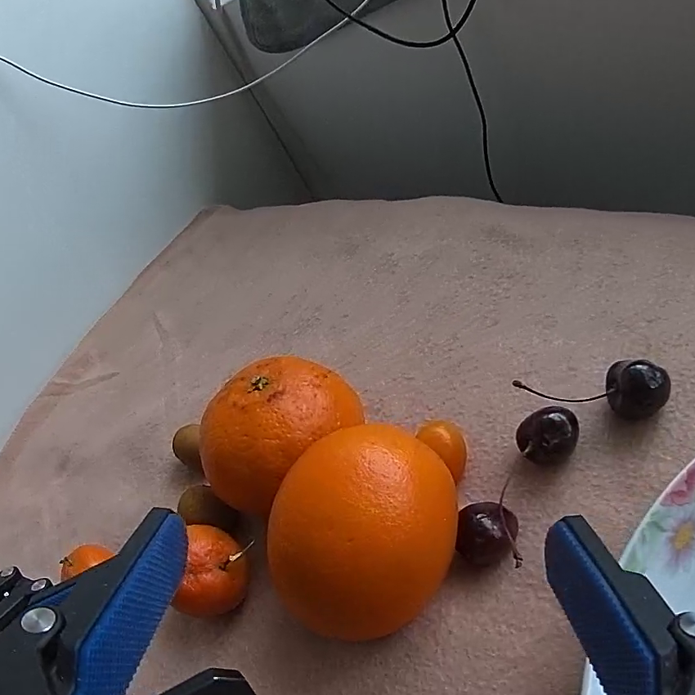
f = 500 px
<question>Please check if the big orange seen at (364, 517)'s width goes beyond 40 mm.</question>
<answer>Yes.</answer>
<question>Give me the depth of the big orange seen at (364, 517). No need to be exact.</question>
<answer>Around 144 mm.</answer>
